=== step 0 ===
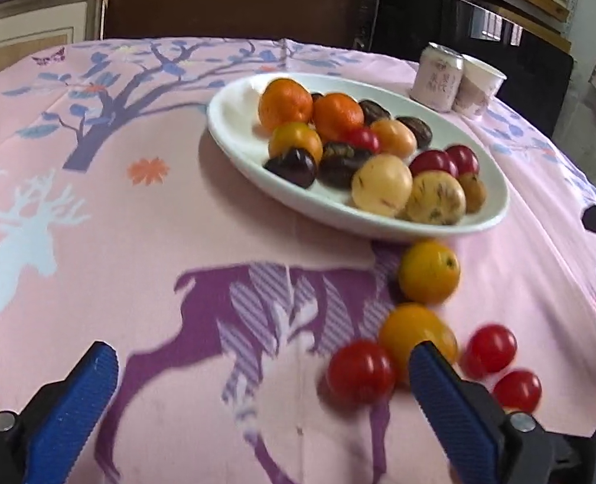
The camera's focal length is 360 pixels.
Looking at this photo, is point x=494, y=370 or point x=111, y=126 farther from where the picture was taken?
Point x=111, y=126 is further away.
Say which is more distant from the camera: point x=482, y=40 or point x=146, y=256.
Point x=482, y=40 lies farther out.
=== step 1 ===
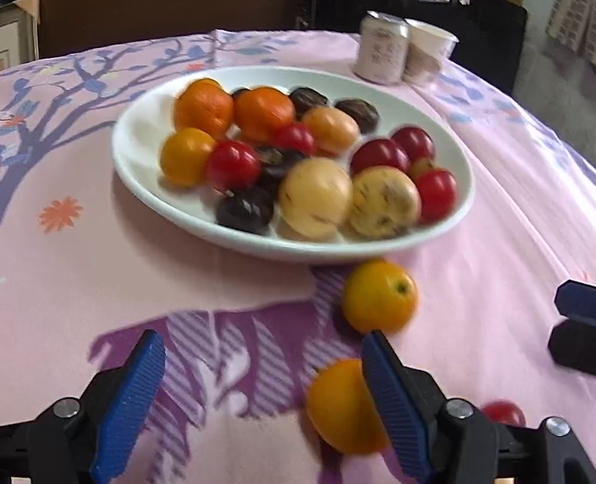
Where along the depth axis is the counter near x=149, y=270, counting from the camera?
Estimated at 17.9 centimetres.
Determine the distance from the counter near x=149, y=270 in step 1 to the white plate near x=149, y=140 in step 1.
Around 11.0 centimetres.
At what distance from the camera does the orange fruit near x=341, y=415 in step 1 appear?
I'd say 11.7 centimetres.
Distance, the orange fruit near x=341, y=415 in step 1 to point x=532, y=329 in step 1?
Approximately 14.4 centimetres.
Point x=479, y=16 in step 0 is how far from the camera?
It's roughly 97.3 centimetres from the lens.
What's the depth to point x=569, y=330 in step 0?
Point x=569, y=330 in step 0 sits about 20.4 centimetres away.
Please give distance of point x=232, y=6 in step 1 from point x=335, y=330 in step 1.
I'd say 109.5 centimetres.
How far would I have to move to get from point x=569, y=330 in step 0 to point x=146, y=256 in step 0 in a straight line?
Straight line: 28.8 centimetres.
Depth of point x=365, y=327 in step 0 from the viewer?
Maybe 18.2 centimetres.
